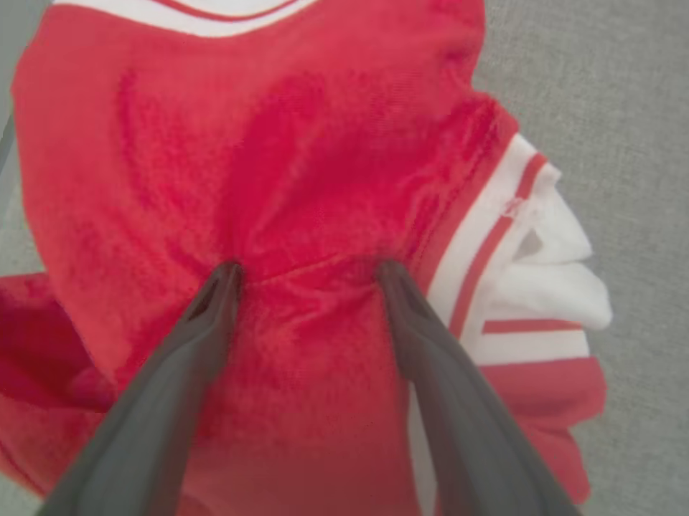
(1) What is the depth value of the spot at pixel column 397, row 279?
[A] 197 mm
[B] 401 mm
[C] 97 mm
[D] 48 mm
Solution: C
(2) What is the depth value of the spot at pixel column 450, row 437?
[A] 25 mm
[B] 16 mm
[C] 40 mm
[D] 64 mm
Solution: D
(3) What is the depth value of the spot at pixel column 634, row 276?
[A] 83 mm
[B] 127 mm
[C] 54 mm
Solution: B
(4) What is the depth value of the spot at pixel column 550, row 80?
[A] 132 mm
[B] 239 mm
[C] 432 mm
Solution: A
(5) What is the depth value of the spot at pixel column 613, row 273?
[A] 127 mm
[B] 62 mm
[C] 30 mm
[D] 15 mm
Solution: A
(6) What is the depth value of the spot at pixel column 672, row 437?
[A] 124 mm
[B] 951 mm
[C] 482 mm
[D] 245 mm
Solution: A
